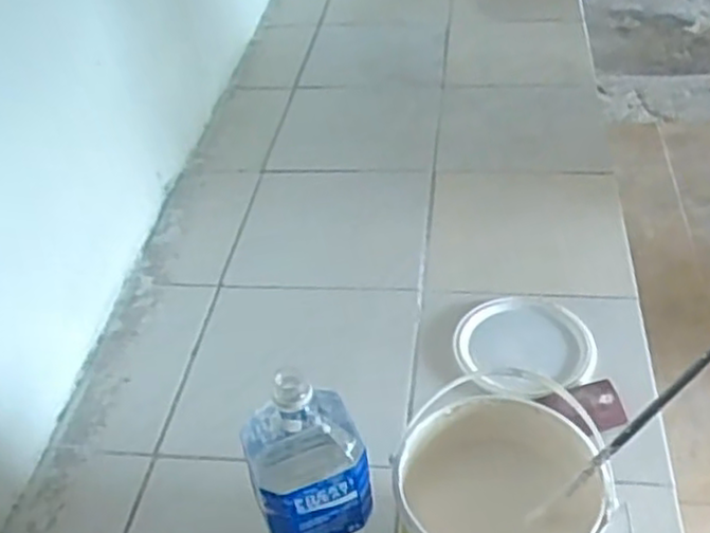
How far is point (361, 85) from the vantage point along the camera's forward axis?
5.165 ft

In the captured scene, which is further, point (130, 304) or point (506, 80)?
point (506, 80)

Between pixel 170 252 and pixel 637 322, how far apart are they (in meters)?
0.710

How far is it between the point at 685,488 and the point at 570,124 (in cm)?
65.5

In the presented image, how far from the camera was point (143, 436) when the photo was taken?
93.3cm

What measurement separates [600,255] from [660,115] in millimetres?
1136

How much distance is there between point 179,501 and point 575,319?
1.808 feet

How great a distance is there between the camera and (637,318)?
103.2cm

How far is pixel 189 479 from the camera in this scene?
0.883 m

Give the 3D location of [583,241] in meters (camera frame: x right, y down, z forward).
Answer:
(0.341, -0.037, 1.129)

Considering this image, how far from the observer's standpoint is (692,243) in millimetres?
1640

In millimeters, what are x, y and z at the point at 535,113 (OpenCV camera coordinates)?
(334, -282, 1409)

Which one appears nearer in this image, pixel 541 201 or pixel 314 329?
pixel 314 329

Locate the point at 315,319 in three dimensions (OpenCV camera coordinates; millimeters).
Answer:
(-55, 76, 1073)

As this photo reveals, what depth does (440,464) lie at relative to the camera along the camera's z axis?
0.745m

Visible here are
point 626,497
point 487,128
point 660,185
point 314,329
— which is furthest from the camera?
point 660,185

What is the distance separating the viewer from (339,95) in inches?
60.72

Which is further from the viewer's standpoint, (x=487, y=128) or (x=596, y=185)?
(x=487, y=128)

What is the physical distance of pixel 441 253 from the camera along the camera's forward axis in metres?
1.122

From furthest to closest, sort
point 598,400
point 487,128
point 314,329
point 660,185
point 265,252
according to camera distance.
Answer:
point 660,185 > point 487,128 > point 265,252 > point 314,329 > point 598,400

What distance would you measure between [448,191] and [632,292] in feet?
1.131

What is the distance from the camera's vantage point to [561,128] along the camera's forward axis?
1.367m

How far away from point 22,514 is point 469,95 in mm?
1037
